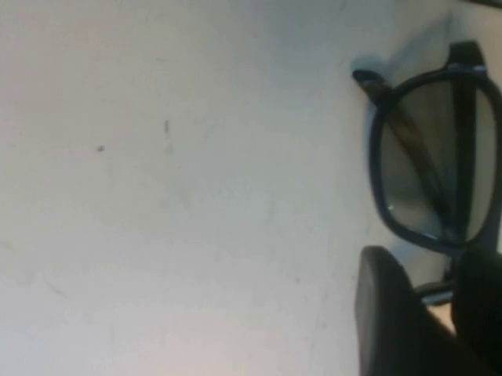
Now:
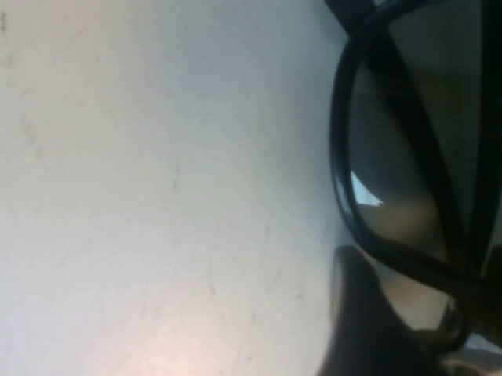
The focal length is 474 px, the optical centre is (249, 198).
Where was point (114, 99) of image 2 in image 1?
[224, 161]
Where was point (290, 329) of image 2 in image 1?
[351, 302]
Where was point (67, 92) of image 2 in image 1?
[197, 161]
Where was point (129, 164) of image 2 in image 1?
[235, 202]
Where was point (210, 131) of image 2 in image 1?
[285, 173]
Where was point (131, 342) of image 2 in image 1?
[244, 326]
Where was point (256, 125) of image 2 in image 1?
[314, 166]
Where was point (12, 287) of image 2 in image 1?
[166, 296]
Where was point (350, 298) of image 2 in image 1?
on the gripper
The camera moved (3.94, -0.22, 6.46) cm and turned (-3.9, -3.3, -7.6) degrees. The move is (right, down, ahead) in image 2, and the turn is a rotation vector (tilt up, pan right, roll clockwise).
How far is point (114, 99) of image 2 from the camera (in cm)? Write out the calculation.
In image 1: (224, 161)
Lens distortion: small
Corrected for the turn = (224, 161) rotated by (3.9, 3.3, 7.6) degrees = (258, 127)
Parallax in x = 258 - 114 = 144 px
Pixels from centre = 258 - 249 = 9 px
Depth = (focal length * move right - pixels from centre * move ahead) / parallax = (474 * 3.94 - 9 * 6.46) / 144 = (1867.56 - 58.14) / 144 = 1809.42 / 144 = 12.6 cm
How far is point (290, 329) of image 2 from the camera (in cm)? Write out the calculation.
In image 1: (351, 302)
Lens distortion: small
Corrected for the turn = (351, 302) rotated by (3.9, 3.3, 7.6) degrees = (366, 284)
Parallax in x = 366 - 290 = 76 px
Pixels from centre = 366 - 249 = 117 px
Depth = (focal length * move right - pixels from centre * move ahead) / parallax = (474 * 3.94 - 117 * 6.46) / 76 = (1867.56 - 755.82) / 76 = 1111.74 / 76 = 14.6 cm
